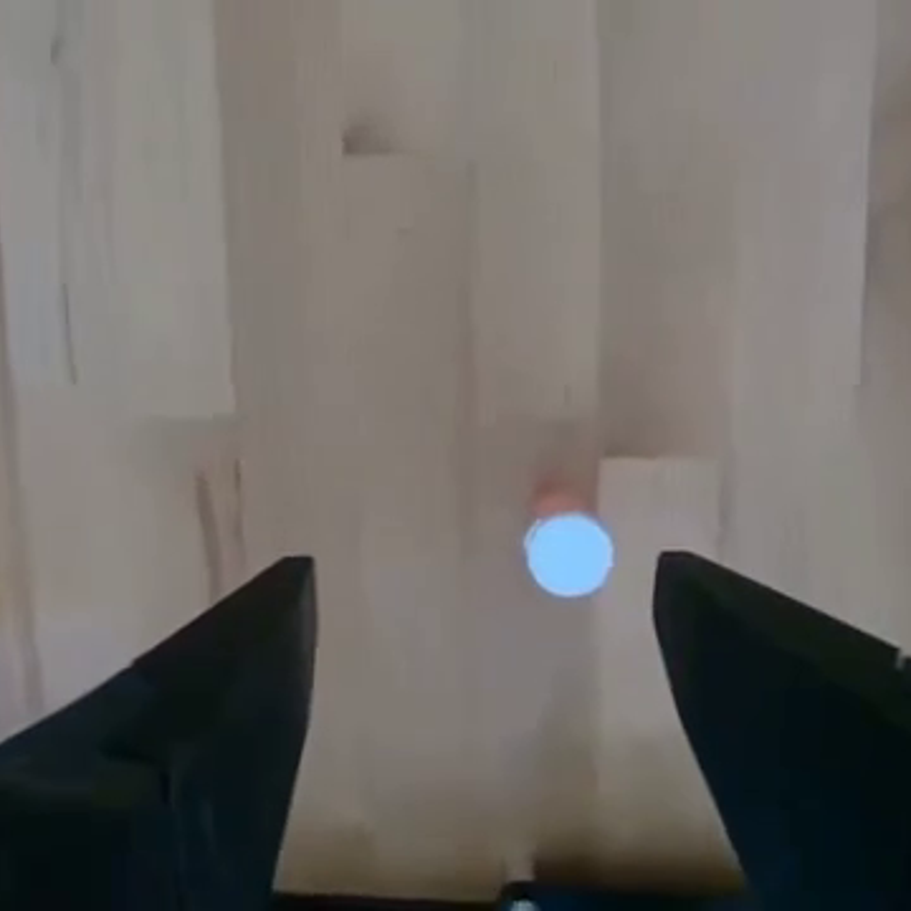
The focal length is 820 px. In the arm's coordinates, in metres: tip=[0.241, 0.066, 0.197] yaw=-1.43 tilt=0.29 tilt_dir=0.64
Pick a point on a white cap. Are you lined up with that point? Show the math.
White cap: pixel (570, 542)
Spot straight below the gripper: (520, 446)
Error right in the picture ~ 0.017 m
Error up in the picture ~ -0.024 m
Picture right, in the arm's axes = (cos(yaw), sin(yaw)) = (cos(-1.43), sin(-1.43)) = (0.140, -0.990)
Picture up, in the arm's axes = (-sin(yaw), cos(yaw)) = (0.990, 0.140)
Move = error right * picture right + error up * picture up = 0.017 * (0.140, -0.990) + (-0.024) * (0.990, 0.140) = (-0.021, -0.020) m
Goal = tip + move = (0.241, 0.066) + (-0.021, -0.020) = (0.220, 0.046) m
Length of the move = sqrt((-0.021)**2 + (-0.020)**2) = 0.029 m
Lined up (within 0.02 m)? 0.029 >= 0.02, so no
